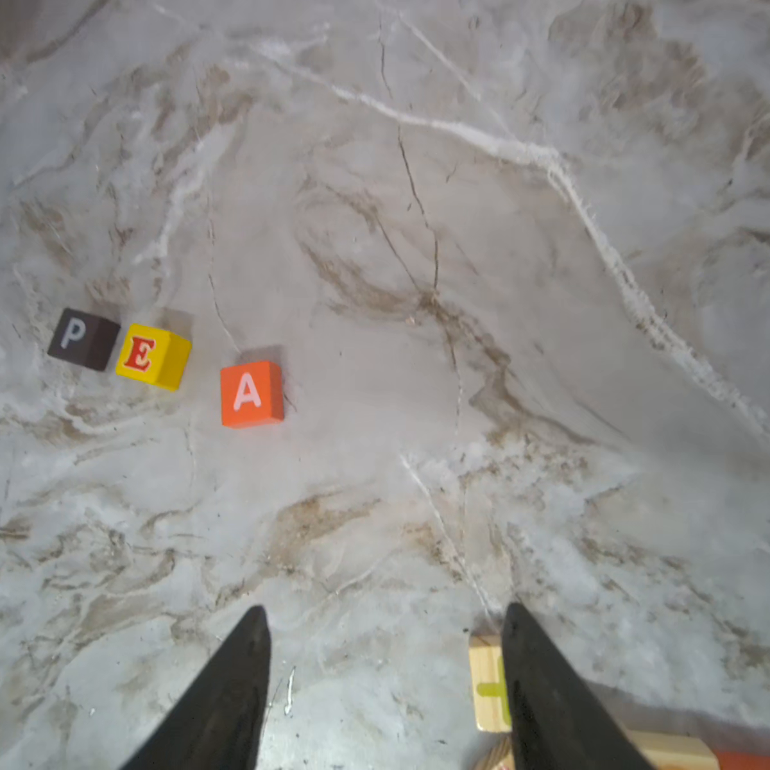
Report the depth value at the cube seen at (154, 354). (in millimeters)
237 mm
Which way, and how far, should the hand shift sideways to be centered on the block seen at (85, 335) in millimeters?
180 mm left
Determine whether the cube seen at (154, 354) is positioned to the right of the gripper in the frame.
No
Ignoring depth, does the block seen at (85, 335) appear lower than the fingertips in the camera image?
No
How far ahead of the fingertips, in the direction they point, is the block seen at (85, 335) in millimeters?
175 mm
